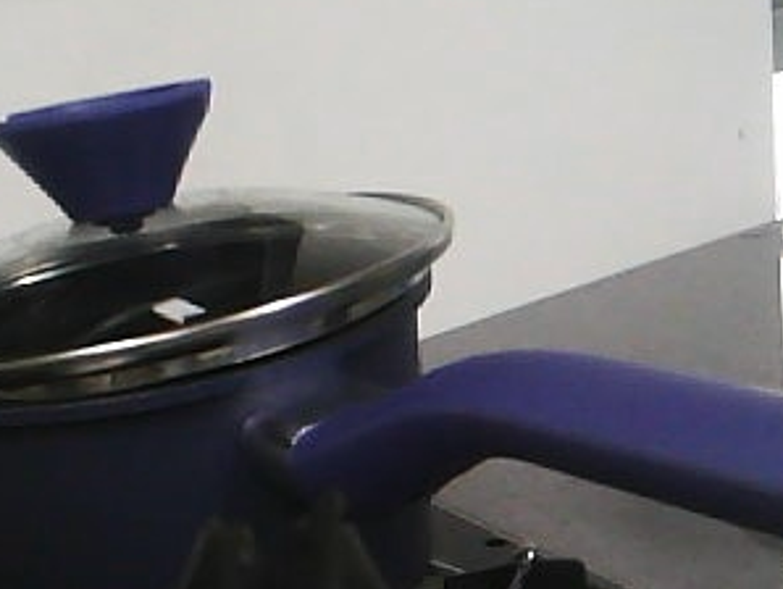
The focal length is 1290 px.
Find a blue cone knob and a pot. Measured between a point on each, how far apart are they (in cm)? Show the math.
Blue cone knob: at (106, 145), depth ~ 31.8 cm
Pot: at (69, 490), depth ~ 27.1 cm
Gap across the image ~ 7.6 cm
Depth gap = 31.8 - 27.1 = 4.7 cm
Total distance = sqrt(gap across the image**2 + depth gap**2) = sqrt(7.6**2 + 4.7**2) = 8.9 cm
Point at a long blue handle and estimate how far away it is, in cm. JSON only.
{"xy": [697, 456], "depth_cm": 20.7}
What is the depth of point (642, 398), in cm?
22.1
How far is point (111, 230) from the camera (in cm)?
32.8
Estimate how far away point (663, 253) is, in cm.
85.1
